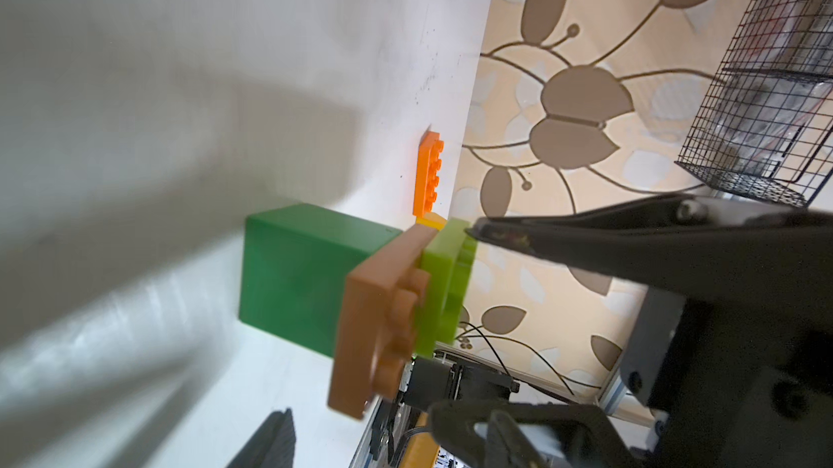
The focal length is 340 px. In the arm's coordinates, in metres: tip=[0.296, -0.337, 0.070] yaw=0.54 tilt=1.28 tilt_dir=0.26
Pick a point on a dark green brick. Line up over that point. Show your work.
Dark green brick: at (296, 273)
Where the gripper would land: (237, 375)
Error right in the image ~ 0.016 m
Error up in the image ~ 0.033 m
Image right, in the arm's axes = (cos(yaw), sin(yaw)) = (cos(0.54), sin(0.54)) = (0.858, 0.514)
Image up, in the arm's axes = (-sin(yaw), cos(yaw)) = (-0.514, 0.858)
Move = error right * image right + error up * image up = 0.016 * (0.858, 0.514) + 0.033 * (-0.514, 0.858) = (-0.003, 0.037) m
New position = tip + move = (0.296, -0.337) + (-0.003, 0.037) = (0.293, -0.300) m
Distance to move = sqrt((-0.003)**2 + 0.037**2) = 0.037 m
Already lined up (within 0.02 m)? 0.037 >= 0.02, so no
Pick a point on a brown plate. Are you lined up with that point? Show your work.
Brown plate: at (375, 304)
Where the gripper would land: (237, 375)
Error right in the image ~ 0.004 m
Error up in the image ~ 0.045 m
Image right, in the arm's axes = (cos(yaw), sin(yaw)) = (cos(0.54), sin(0.54)) = (0.858, 0.514)
Image up, in the arm's axes = (-sin(yaw), cos(yaw)) = (-0.514, 0.858)
Move = error right * image right + error up * image up = 0.004 * (0.858, 0.514) + 0.045 * (-0.514, 0.858) = (-0.020, 0.041) m
New position = tip + move = (0.296, -0.337) + (-0.020, 0.041) = (0.276, -0.296) m
Distance to move = sqrt((-0.020)**2 + 0.041**2) = 0.046 m
Lined up (within 0.02 m)? 0.046 >= 0.02, so no
